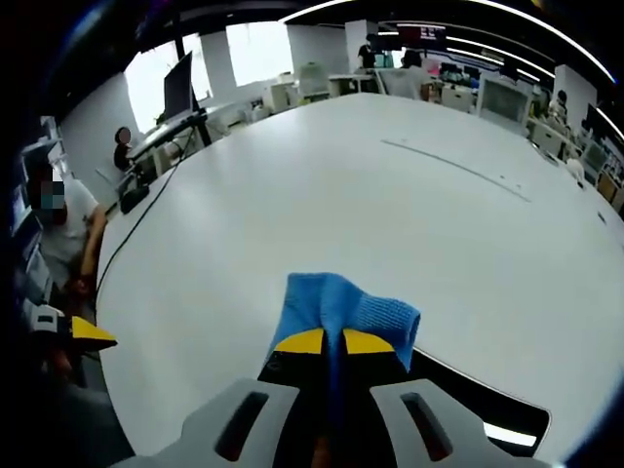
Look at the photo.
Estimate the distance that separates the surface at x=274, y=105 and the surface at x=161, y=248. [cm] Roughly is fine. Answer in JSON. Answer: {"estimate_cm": 451}
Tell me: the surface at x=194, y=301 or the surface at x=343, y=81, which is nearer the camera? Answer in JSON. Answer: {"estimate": "surface at x=194, y=301"}
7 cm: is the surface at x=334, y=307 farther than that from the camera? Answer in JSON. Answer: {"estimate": true}
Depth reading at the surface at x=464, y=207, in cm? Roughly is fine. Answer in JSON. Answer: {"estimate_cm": 20}
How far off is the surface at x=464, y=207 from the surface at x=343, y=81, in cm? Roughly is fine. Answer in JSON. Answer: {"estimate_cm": 432}
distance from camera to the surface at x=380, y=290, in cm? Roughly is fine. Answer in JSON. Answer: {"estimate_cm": 15}
